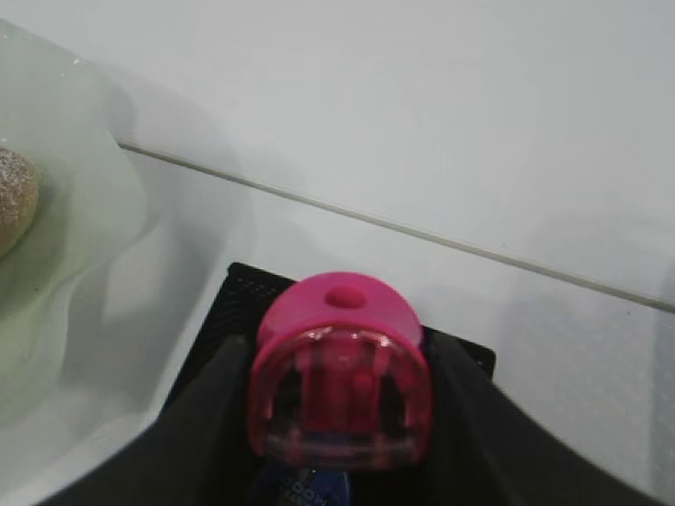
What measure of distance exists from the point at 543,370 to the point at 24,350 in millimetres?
223

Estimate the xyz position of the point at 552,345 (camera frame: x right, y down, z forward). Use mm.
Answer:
(100, 43, 257)

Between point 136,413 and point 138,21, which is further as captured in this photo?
point 138,21

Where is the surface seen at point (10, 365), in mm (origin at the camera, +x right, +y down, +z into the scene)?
(-133, 46, 228)

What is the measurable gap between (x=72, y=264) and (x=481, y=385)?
21.1cm

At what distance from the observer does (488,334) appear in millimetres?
257

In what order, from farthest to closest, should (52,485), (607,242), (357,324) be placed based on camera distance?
1. (607,242)
2. (52,485)
3. (357,324)

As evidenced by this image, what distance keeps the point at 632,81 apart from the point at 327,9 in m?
0.199

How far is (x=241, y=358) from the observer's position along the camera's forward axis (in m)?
0.105

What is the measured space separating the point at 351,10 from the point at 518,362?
9.62 inches

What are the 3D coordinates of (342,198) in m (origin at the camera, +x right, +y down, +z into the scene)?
(0.003, -0.029, 0.287)

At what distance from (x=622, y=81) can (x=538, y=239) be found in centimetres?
14.0

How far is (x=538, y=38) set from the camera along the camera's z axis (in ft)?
1.173

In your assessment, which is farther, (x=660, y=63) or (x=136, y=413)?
(x=660, y=63)

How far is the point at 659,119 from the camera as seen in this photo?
0.332 m

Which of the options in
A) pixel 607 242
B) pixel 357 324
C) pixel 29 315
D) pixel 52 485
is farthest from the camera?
pixel 607 242

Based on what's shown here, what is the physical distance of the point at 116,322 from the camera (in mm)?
246

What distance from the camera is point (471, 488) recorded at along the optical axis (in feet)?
0.262

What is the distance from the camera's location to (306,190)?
28.7cm

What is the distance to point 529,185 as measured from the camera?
0.301 metres

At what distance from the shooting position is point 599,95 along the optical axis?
33.8 cm

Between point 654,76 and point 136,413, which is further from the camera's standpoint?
point 654,76

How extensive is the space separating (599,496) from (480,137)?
272mm
